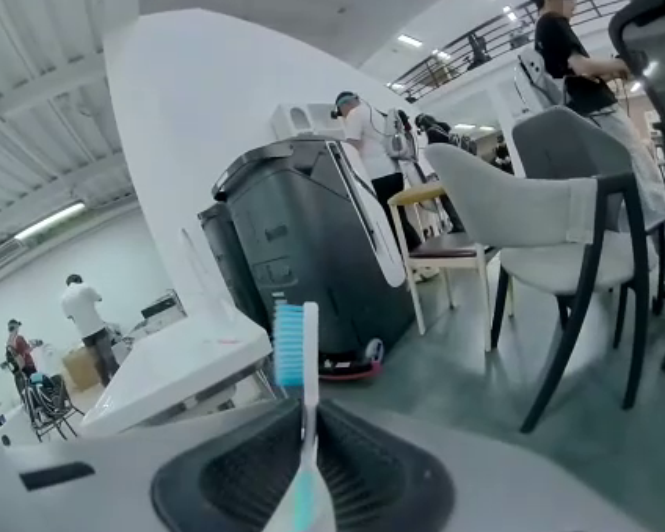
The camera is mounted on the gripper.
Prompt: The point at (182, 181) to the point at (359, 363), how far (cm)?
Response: 129.4 cm

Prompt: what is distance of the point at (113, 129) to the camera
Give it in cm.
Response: 186.8 cm

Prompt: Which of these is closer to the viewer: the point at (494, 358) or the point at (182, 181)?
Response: the point at (494, 358)

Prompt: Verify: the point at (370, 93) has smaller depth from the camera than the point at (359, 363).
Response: no

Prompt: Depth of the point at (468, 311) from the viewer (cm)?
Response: 118.7 cm

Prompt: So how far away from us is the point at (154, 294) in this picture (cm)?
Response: 350.0 cm

